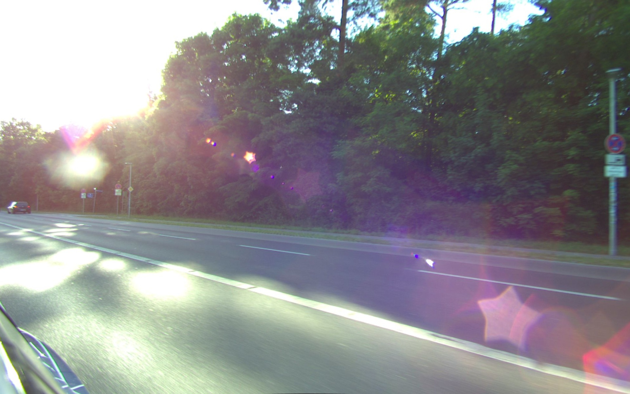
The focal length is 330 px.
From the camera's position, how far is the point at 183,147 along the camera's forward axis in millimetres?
26733

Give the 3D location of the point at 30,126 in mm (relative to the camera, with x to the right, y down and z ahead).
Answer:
(-60813, -14657, 71186)

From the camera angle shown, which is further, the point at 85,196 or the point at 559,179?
the point at 85,196

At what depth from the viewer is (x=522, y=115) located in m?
14.8

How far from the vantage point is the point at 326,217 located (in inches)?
811

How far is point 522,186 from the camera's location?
41.8 ft

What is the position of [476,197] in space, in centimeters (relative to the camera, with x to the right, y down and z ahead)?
(716, 6, 1412)

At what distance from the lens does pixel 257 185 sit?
2305cm

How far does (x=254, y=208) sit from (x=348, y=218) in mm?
8089

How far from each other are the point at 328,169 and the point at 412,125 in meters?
5.90

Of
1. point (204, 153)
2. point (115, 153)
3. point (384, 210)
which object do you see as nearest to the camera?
point (384, 210)

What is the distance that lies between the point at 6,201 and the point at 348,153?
94.3m

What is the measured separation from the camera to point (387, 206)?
1635cm

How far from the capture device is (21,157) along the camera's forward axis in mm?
59640

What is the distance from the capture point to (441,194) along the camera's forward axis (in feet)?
49.8

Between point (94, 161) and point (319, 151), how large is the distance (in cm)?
3829

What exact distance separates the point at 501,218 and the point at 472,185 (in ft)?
6.64

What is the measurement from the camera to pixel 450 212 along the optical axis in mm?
14787

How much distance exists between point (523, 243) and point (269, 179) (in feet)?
55.5

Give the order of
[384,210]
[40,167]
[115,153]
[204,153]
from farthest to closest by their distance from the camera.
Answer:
[40,167]
[115,153]
[204,153]
[384,210]

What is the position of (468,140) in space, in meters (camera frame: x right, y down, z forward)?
(6.82, -2.35, 14.15)

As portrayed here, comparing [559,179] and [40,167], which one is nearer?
[559,179]
